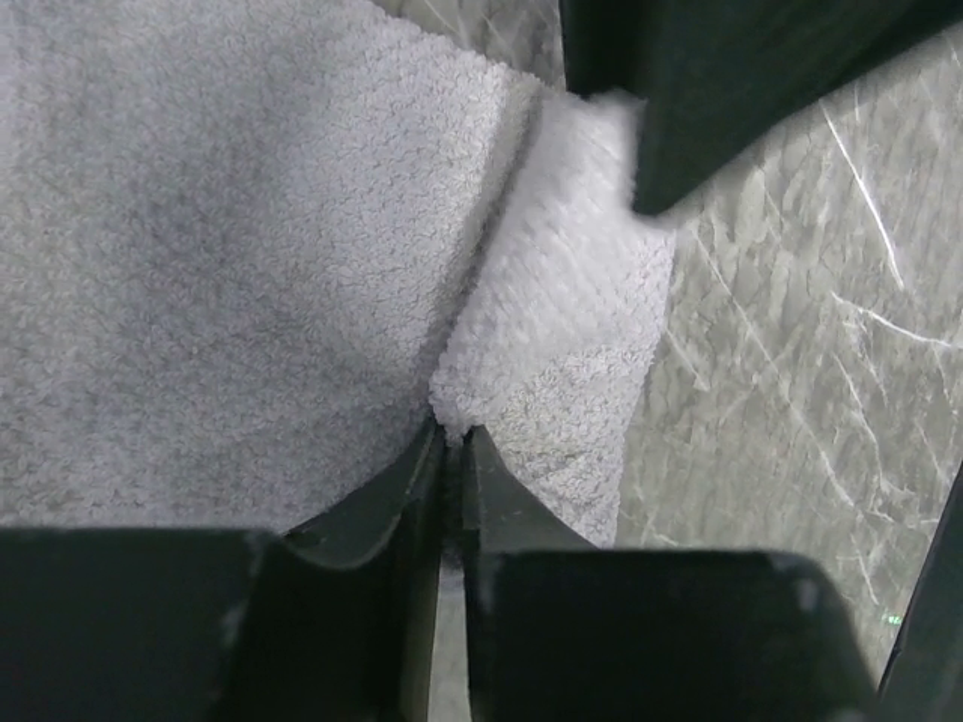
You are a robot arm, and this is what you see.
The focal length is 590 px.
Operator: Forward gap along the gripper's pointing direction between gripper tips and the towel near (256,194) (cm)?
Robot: about 2.8 cm
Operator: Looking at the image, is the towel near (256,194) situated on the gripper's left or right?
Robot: left
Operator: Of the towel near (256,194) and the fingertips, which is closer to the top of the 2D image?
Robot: the towel near (256,194)
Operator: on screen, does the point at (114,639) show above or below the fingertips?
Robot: below
